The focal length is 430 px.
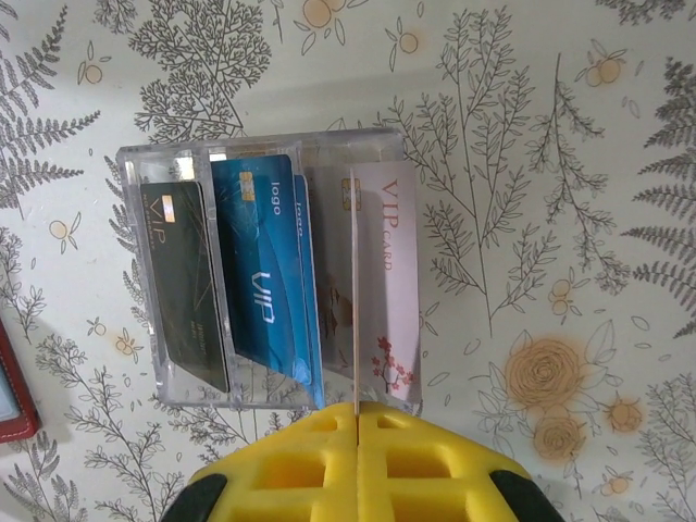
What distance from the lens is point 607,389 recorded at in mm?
231

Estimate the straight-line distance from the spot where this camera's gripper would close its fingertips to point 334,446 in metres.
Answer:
0.024

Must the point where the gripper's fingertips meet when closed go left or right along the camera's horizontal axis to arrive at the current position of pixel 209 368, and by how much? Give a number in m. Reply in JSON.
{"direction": "left", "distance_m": 0.060}

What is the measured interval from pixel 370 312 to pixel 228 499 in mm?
100

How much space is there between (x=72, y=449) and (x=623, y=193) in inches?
12.41

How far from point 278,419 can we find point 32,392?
0.420 feet

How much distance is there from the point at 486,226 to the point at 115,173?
7.00 inches

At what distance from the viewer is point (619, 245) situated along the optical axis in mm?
213

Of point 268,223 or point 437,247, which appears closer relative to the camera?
point 268,223

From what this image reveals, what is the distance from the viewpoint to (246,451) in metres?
0.070

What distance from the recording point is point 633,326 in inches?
8.80

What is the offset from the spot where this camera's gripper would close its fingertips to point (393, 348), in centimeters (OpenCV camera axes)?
(1.4, -0.5, 5.7)

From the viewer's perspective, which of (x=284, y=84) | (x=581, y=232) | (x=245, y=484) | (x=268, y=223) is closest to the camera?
(x=245, y=484)

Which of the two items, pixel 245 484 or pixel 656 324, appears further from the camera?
pixel 656 324

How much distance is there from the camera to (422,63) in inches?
7.50

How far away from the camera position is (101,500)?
0.766 feet

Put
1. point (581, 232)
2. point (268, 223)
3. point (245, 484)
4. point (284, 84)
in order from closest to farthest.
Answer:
1. point (245, 484)
2. point (268, 223)
3. point (284, 84)
4. point (581, 232)

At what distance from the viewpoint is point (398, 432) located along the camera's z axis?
2.94 inches

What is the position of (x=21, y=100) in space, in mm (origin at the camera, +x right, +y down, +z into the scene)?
(-147, -71, 187)

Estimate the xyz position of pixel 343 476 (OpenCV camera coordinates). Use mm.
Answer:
(-1, 32, 62)

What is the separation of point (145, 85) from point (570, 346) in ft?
0.805

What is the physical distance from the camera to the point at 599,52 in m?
0.192

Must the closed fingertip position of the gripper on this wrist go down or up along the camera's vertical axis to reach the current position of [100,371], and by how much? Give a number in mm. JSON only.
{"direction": "down", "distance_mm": 21}

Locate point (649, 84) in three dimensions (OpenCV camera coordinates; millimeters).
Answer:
(140, -82, 196)

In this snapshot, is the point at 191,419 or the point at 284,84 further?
the point at 191,419

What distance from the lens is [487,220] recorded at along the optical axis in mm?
208

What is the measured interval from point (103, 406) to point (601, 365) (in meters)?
0.267
